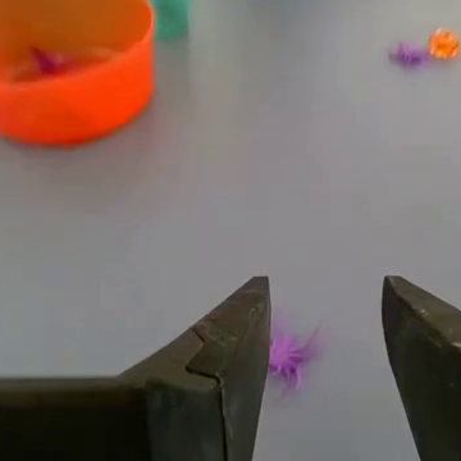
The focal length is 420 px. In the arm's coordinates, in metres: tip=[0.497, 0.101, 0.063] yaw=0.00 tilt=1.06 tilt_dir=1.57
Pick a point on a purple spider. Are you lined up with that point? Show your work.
Purple spider: at (291, 354)
Spot straight below the gripper: (312, 384)
Offset right in the image ~ -0.008 m
Offset up in the image ~ 0.012 m
Image right, in the arm's axes = (cos(yaw), sin(yaw)) = (cos(0.00), sin(0.00)) = (1.000, 0.000)
Image up, in the arm's axes = (-sin(yaw), cos(yaw)) = (0.000, 1.000)
Move = offset right * image right + offset up * image up = -0.008 * (1.000, 0.000) + 0.012 * (0.000, 1.000) = (-0.008, 0.012) m
Target = tip + move = (0.497, 0.101) + (-0.008, 0.012) = (0.489, 0.113) m
Length of the move = sqrt((-0.008)**2 + 0.012**2) = 0.014 m
Lined up (within 0.02 m)? 0.014 < 0.02, so yes
